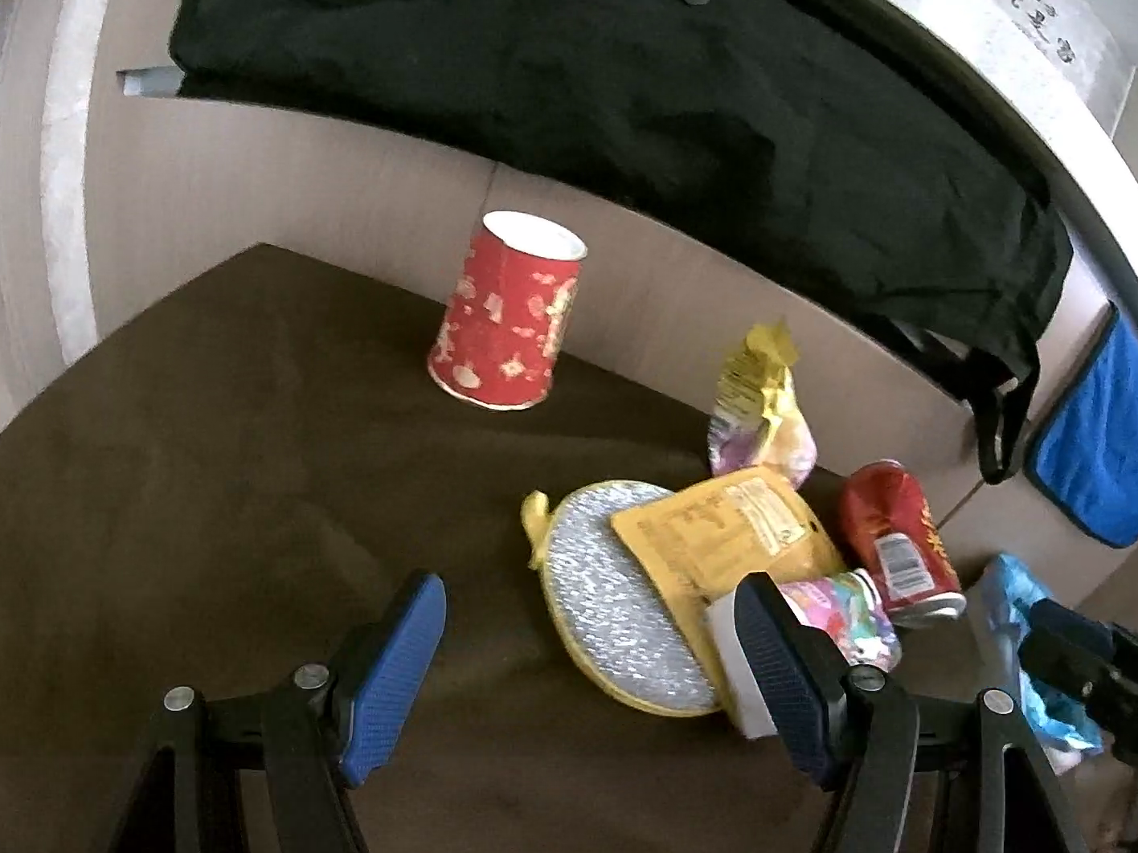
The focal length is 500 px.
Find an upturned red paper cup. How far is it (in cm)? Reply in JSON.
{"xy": [506, 320], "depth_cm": 21.4}
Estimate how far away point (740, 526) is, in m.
0.221
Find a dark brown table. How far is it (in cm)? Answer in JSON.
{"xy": [185, 465], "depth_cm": 14.6}
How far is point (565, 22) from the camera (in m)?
0.181
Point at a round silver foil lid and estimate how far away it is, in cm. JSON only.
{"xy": [619, 610], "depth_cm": 16.5}
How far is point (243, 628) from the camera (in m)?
0.120
